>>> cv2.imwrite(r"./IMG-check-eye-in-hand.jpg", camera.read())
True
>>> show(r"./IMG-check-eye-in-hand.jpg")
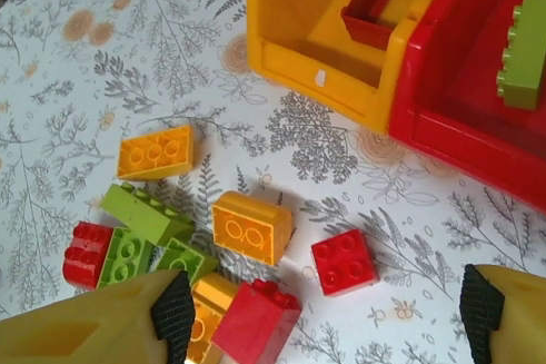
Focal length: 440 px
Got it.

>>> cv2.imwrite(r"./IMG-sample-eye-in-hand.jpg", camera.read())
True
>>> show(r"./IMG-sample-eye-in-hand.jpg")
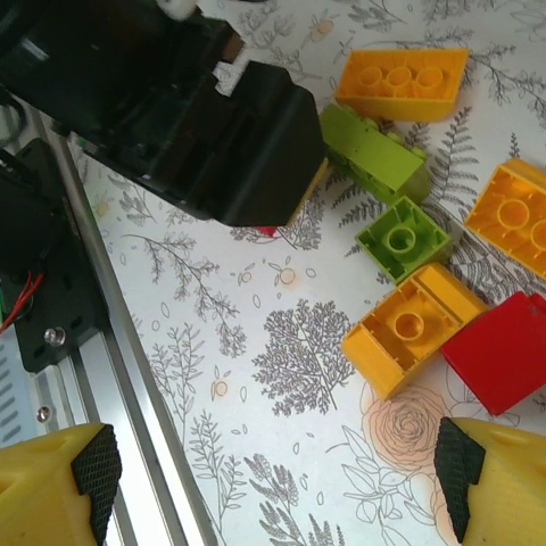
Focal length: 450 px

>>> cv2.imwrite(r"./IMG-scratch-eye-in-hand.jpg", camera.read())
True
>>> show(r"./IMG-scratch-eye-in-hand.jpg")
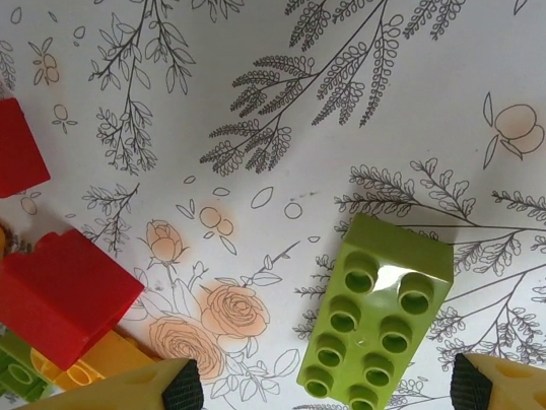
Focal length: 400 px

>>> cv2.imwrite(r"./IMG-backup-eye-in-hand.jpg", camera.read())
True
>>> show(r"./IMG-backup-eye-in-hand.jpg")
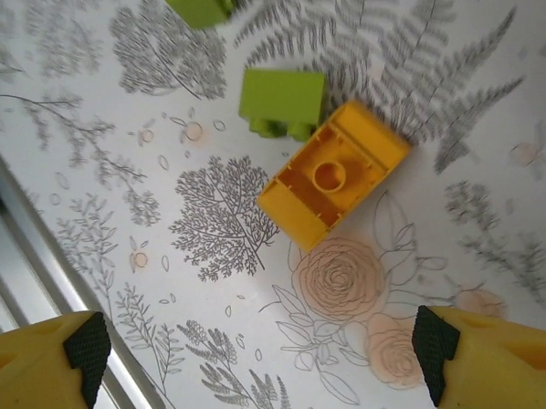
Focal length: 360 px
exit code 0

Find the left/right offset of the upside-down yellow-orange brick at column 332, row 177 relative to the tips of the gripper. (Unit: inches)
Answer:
right by 1.2
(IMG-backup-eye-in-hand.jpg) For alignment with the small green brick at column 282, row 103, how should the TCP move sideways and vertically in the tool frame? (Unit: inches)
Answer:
right by 0.3, then up by 1.7
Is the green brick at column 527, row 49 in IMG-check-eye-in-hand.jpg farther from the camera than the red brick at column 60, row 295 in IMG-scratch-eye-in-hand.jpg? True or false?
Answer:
true
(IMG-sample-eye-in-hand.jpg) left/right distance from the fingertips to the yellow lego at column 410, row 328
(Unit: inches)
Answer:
right by 2.4
